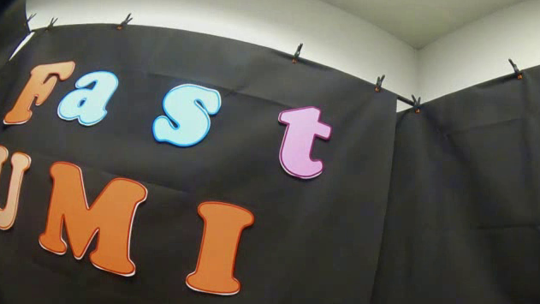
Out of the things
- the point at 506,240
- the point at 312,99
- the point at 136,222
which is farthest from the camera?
the point at 312,99

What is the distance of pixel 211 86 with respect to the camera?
1007mm

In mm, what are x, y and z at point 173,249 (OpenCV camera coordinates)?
(-314, 319, 765)

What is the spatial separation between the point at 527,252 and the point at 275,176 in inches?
32.56

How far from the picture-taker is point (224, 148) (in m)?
0.922

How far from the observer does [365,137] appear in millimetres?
1126

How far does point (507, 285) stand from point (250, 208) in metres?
0.822

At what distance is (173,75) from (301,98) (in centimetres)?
52.6

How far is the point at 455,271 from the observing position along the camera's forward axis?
1.958 ft

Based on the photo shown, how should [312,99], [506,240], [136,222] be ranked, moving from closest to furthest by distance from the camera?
[506,240] < [136,222] < [312,99]

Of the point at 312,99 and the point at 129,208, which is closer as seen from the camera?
the point at 129,208

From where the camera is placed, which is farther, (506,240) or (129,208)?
(129,208)

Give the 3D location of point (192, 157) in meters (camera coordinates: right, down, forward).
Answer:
(-0.256, 0.011, 0.878)

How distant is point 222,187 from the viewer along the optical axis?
0.877 metres

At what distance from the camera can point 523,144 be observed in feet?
1.797

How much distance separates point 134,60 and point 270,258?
39.53 inches

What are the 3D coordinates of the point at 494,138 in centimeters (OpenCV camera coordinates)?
(70.1, -8.9, 66.6)

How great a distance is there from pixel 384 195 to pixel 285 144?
18.24 inches

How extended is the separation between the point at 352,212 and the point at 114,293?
2.994 ft

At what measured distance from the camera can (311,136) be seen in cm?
104.4

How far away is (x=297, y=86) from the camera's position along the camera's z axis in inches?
44.51

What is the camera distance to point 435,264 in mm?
685

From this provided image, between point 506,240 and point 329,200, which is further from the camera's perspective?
point 329,200
